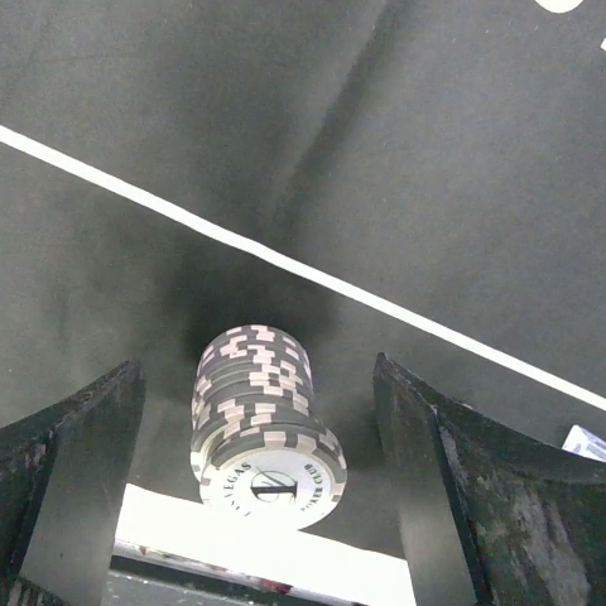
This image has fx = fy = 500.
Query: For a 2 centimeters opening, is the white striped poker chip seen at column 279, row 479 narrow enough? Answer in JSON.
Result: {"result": false}
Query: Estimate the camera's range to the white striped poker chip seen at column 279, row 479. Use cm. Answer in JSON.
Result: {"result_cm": 13.4}
